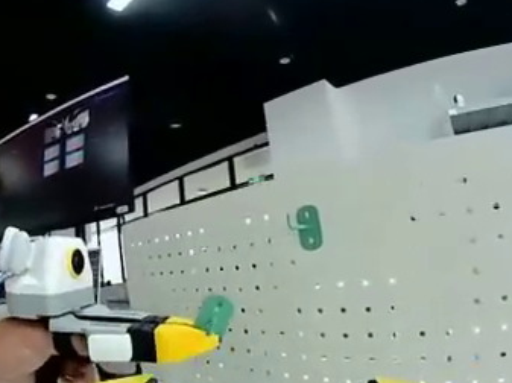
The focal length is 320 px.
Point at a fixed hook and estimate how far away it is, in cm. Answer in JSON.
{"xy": [307, 227], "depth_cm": 32.1}
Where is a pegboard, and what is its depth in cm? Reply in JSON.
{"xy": [436, 298], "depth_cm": 24.4}
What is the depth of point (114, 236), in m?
5.183
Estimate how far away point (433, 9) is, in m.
1.783
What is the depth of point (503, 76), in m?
1.845
